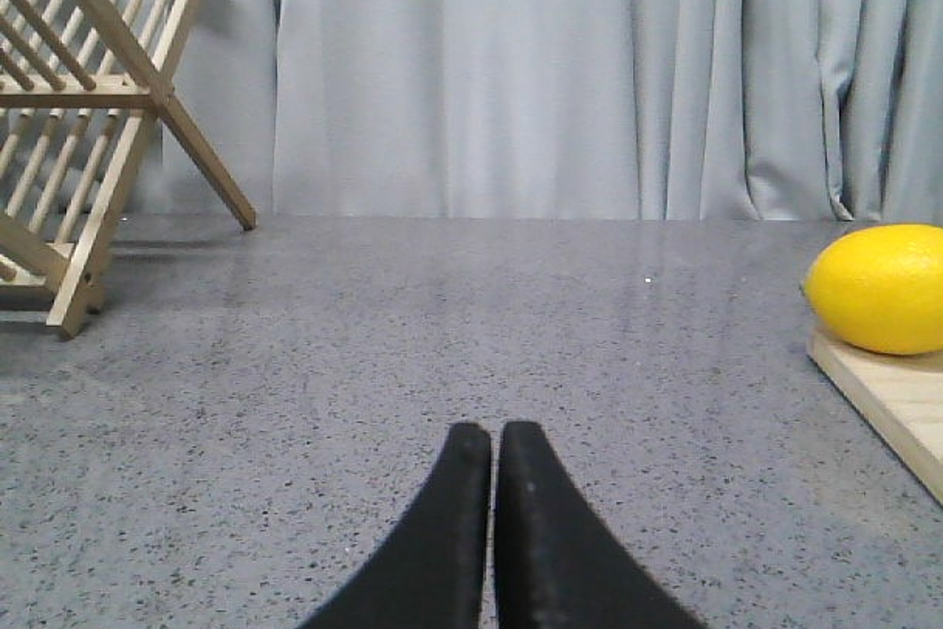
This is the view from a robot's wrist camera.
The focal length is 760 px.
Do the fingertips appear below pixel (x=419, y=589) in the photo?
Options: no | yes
no
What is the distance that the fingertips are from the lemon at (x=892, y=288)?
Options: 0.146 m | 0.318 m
0.318 m
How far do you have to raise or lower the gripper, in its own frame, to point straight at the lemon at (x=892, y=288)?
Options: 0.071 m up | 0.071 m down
0.071 m down
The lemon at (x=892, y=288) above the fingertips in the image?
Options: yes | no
yes
